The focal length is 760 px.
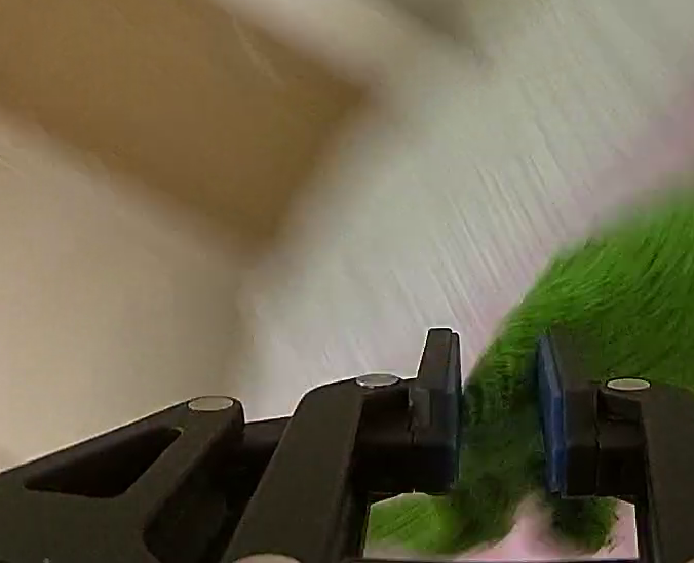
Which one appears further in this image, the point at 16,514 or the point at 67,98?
the point at 67,98

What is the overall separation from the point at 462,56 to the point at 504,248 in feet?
1.454

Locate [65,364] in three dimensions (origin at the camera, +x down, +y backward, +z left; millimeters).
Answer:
(261, -2143, 840)

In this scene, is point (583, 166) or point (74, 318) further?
point (74, 318)

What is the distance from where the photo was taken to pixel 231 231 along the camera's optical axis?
97.05 inches

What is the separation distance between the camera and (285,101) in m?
2.185

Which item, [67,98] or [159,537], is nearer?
[159,537]

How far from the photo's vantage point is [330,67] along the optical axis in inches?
83.60

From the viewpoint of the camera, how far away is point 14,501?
7.2 cm

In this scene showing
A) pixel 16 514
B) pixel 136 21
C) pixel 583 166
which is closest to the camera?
pixel 16 514

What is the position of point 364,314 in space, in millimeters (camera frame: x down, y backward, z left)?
(54, -1259, -29)

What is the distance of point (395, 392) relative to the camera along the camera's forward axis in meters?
0.103

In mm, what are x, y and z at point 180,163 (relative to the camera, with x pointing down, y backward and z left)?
(-350, -2295, 522)

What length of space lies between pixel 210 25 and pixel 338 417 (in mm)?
2093

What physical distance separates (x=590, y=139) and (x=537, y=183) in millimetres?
102

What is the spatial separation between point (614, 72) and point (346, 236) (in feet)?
2.263

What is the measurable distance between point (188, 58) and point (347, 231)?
37.62 inches

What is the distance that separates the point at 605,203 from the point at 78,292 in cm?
172.3

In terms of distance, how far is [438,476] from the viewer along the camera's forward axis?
0.097 metres

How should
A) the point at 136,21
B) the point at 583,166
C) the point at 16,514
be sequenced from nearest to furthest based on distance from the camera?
the point at 16,514 < the point at 583,166 < the point at 136,21

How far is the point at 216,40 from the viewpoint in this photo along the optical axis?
204.8cm

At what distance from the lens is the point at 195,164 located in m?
2.298

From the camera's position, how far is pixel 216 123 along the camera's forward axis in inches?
87.57
